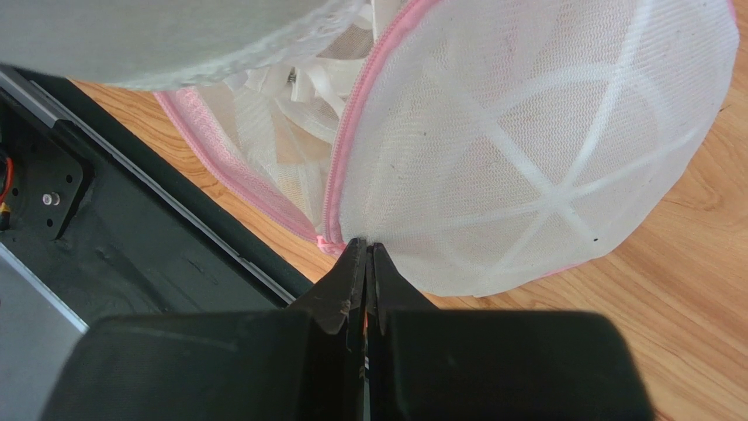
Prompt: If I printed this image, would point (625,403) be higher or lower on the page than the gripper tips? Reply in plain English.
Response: In the image, point (625,403) appears lower than the gripper tips.

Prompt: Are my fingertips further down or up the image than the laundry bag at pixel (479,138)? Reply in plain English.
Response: The fingertips are further down in the image.

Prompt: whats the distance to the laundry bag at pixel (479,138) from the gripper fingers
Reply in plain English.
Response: 0.061 m from the fingertips.

